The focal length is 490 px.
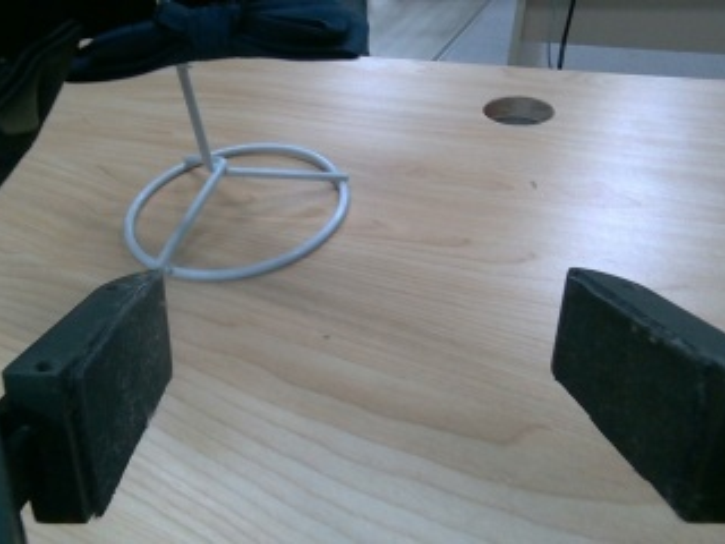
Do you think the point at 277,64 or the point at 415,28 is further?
the point at 415,28

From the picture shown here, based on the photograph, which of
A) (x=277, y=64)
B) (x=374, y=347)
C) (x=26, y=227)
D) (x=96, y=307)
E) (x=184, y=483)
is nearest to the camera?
(x=96, y=307)

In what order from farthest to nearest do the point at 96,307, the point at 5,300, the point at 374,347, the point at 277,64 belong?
1. the point at 277,64
2. the point at 5,300
3. the point at 374,347
4. the point at 96,307

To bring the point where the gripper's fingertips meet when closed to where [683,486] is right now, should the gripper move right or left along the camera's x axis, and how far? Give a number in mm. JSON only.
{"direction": "right", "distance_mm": 45}

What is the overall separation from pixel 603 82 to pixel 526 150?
0.420 feet

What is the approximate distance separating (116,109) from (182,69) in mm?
227

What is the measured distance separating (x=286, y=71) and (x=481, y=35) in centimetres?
215.7

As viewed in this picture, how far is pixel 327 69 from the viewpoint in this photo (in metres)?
0.457

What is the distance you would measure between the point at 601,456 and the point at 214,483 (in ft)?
0.446

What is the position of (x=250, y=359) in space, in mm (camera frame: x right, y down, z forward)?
(-49, 38, 213)

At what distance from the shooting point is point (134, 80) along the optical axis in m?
0.473

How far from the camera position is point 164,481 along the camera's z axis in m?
0.173

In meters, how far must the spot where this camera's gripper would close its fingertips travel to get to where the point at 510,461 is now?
0.101

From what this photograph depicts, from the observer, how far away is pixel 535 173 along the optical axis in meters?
0.308

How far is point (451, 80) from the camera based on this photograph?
421mm

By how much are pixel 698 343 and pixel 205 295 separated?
211 millimetres

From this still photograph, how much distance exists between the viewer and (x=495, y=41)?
2238mm

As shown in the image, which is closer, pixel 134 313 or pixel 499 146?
pixel 134 313

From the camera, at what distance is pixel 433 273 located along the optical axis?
9.74 inches

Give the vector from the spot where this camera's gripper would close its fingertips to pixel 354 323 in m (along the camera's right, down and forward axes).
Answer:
(-0.004, 0.017, 0.113)

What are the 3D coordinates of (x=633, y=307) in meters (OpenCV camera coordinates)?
(0.044, 0.006, 0.084)

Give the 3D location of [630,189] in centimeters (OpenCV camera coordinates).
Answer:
(15.2, -4.7, 29.1)

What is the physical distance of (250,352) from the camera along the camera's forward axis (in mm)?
215

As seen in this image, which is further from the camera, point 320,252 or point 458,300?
point 320,252

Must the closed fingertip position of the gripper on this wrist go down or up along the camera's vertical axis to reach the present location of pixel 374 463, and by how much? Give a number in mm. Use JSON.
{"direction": "down", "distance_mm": 62}

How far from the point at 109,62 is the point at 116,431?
0.542ft

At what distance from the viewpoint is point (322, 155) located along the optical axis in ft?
1.112
